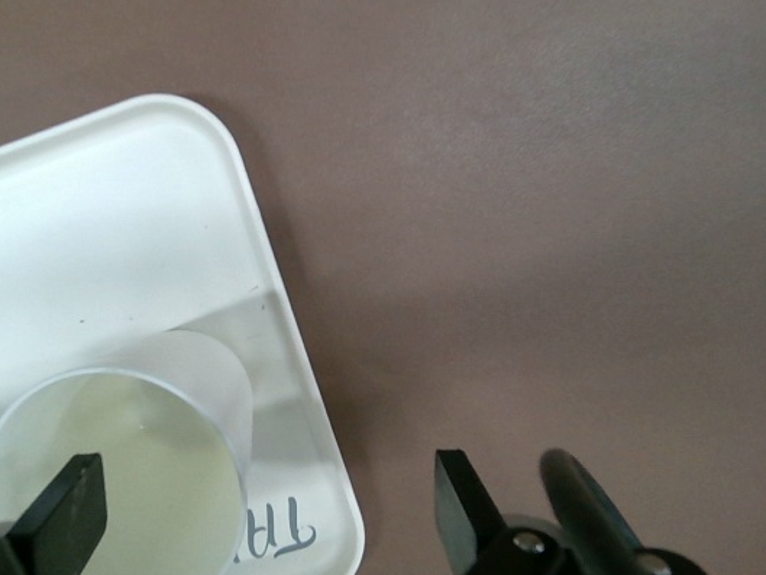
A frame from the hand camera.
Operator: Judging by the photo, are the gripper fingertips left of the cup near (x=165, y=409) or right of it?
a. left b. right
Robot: b
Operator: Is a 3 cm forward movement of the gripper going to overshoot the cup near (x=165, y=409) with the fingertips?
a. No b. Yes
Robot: a
